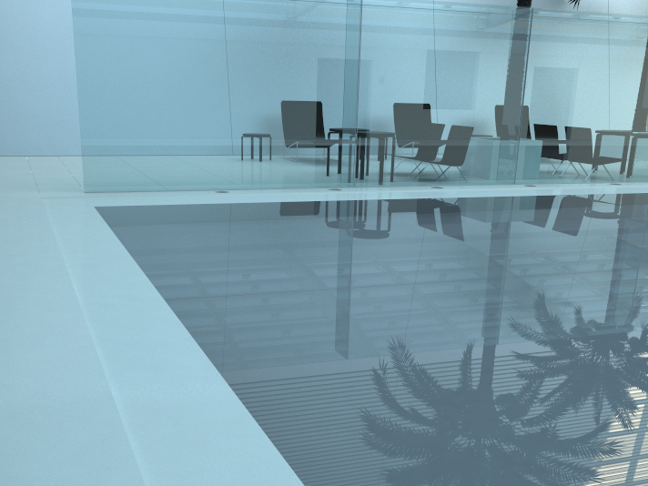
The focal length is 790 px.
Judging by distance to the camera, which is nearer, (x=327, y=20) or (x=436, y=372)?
(x=436, y=372)

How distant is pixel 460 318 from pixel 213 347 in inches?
68.7

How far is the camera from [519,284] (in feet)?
20.9

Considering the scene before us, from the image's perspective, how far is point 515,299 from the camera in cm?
588

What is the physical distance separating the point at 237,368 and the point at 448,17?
30.4ft

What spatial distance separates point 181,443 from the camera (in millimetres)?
3220

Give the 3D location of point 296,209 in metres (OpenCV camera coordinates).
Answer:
(-0.35, -0.40, 10.13)

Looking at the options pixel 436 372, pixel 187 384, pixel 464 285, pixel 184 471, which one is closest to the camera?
pixel 184 471

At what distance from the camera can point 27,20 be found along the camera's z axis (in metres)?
16.2

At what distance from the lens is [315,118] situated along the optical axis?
11.8 meters

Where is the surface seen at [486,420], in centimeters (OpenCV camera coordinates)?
(75, 82, 361)

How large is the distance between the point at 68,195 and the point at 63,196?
0.11 meters

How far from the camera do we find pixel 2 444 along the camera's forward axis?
310 cm

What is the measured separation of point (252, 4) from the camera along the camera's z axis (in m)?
11.2

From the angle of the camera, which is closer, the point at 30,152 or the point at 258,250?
the point at 258,250

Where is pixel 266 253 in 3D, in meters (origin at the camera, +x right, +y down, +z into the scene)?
(-0.53, 0.10, 7.34)

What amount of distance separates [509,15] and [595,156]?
2863 millimetres

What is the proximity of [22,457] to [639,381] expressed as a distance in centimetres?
310

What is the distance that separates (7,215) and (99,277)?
3.22 metres

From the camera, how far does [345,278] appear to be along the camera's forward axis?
21.0 ft

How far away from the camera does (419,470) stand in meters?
3.08

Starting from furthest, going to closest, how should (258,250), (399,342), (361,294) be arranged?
(258,250), (361,294), (399,342)

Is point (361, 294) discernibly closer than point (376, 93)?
Yes
